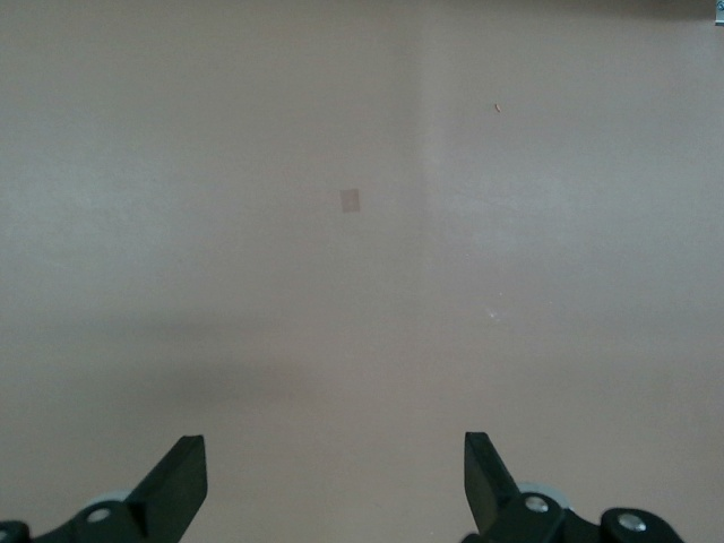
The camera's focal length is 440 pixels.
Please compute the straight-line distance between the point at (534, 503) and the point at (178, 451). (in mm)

112

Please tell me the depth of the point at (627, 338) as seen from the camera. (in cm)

60.5

